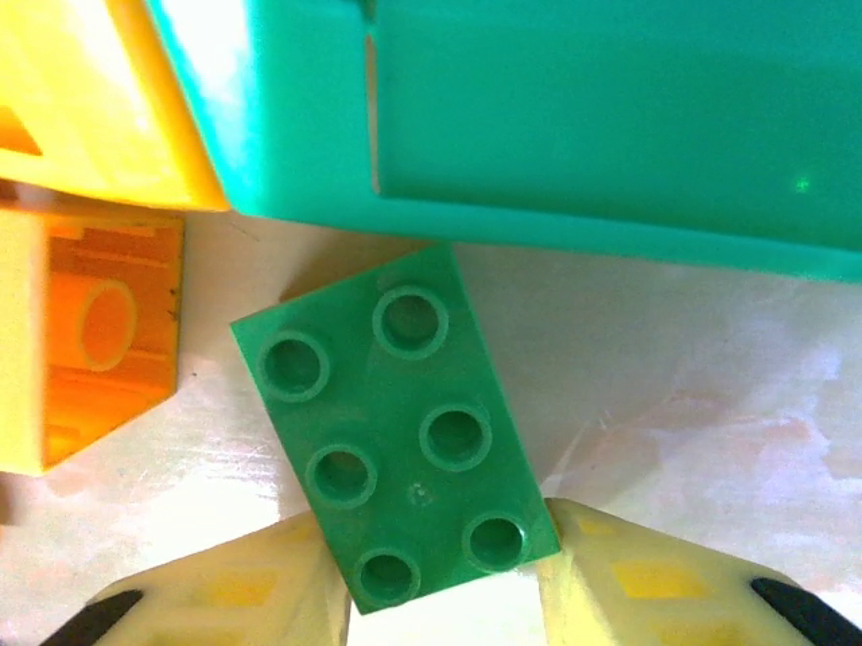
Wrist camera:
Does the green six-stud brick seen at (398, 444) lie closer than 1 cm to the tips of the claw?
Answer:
no
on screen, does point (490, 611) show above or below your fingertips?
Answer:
below
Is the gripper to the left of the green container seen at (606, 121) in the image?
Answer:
yes
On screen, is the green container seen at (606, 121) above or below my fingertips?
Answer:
above
